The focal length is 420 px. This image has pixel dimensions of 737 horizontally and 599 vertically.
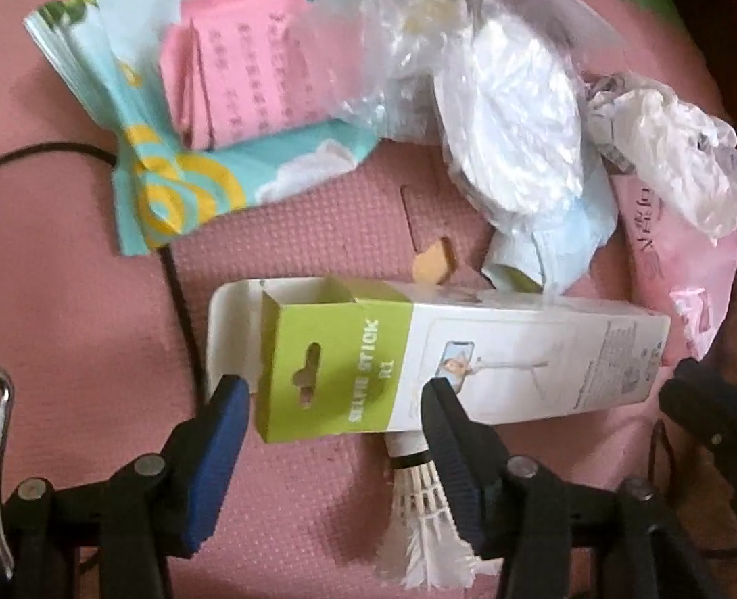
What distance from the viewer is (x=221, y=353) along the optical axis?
144 millimetres

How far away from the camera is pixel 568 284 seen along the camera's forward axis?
206 mm

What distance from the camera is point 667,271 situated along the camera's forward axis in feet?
0.660

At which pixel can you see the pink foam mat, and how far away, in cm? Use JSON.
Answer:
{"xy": [11, 291], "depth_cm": 13.8}

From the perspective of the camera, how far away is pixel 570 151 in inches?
7.33

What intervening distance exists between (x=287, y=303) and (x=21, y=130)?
0.170 m

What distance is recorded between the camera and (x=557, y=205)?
7.48 inches

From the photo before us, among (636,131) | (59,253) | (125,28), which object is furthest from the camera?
(636,131)

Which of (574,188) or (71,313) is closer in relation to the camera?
(71,313)

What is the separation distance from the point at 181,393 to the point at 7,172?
0.142 metres

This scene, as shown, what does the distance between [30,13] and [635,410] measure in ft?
1.563

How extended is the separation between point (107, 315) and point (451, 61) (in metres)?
0.183

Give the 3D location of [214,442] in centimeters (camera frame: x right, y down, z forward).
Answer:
(-3.3, 3.2, 8.3)

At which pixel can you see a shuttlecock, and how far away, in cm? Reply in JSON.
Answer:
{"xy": [417, 507], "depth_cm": 16.4}

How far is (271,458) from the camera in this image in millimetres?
172

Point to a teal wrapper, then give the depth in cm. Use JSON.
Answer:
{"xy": [160, 182], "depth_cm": 12.9}

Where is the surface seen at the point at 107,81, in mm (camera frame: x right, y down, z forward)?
(-88, -74, 106)

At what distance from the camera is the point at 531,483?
2.84 inches

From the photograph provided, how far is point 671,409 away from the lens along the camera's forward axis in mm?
154

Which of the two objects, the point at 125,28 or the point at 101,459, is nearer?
the point at 125,28
